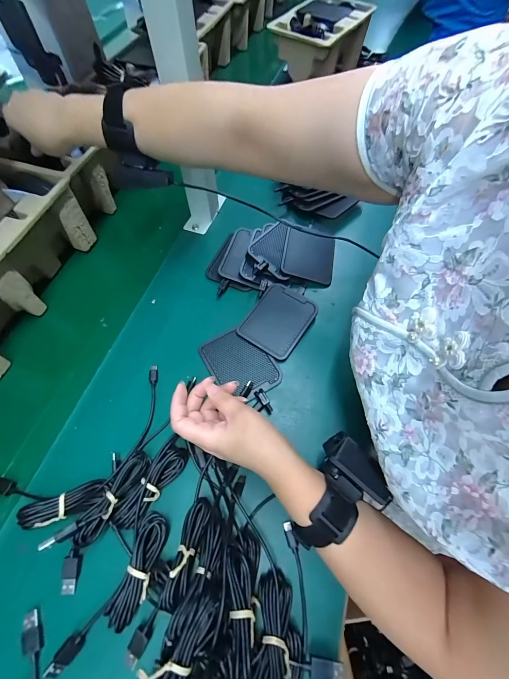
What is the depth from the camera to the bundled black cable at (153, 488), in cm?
31.5
